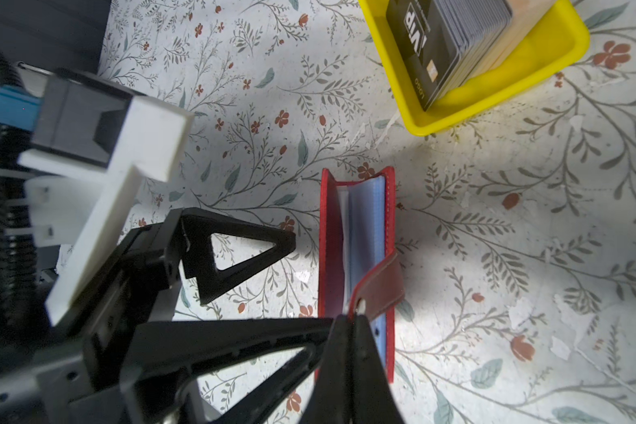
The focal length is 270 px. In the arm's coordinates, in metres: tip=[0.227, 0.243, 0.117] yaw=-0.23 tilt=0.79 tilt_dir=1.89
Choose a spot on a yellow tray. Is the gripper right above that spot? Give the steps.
Yellow tray: at (483, 104)
Spot straight below the gripper: (428, 283)
Gap right in the image: about 0.043 m
Gap up in the image: about 0.095 m
Image right, in the arm's axes = (cos(yaw), sin(yaw)) = (cos(-0.23), sin(-0.23)) = (0.974, -0.228)
Image up, in the arm's axes = (-sin(yaw), cos(yaw)) = (0.228, 0.974)
Move = gap right * image right + gap up * image up = 0.043 * (0.974, -0.228) + 0.095 * (0.228, 0.974) = (0.064, 0.083) m
New position = tip + move = (0.227, 0.243) + (0.064, 0.083) = (0.291, 0.326) m
Length of the move = sqrt(0.064^2 + 0.083^2) = 0.105 m
Lined up (within 0.02 m)? 0.105 >= 0.02, so no
